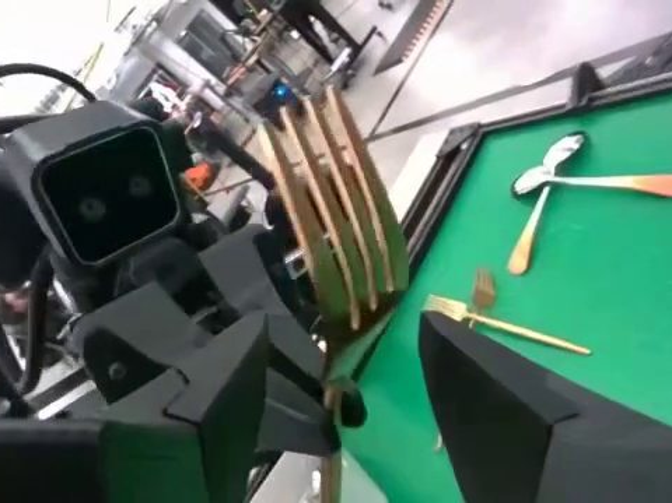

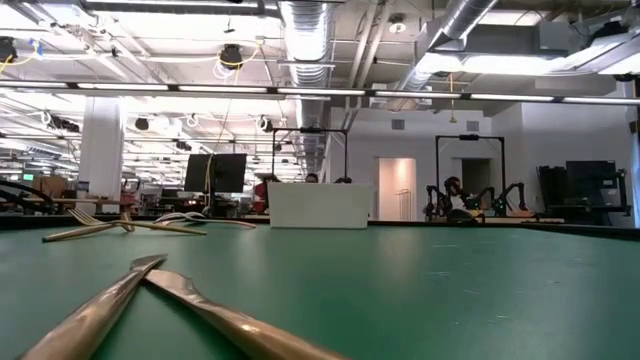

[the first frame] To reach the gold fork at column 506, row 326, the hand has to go right.
